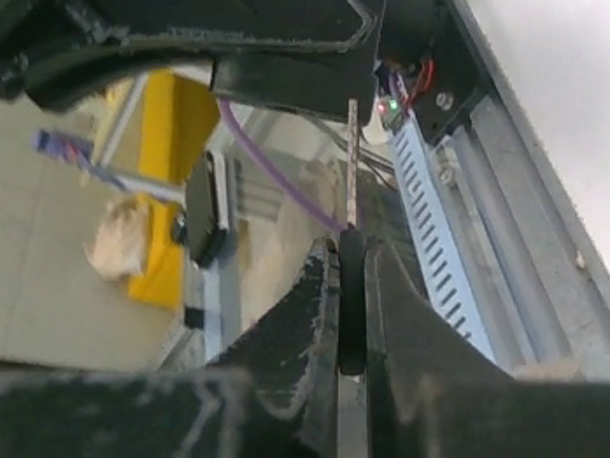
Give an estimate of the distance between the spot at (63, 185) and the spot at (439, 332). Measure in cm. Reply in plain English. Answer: Roughly 310 cm in a straight line.
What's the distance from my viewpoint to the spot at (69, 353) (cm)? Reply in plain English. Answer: Roughly 265 cm from the viewpoint.
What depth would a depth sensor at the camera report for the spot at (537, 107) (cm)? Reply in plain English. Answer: 41 cm from the camera.
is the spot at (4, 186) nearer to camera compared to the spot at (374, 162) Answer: no
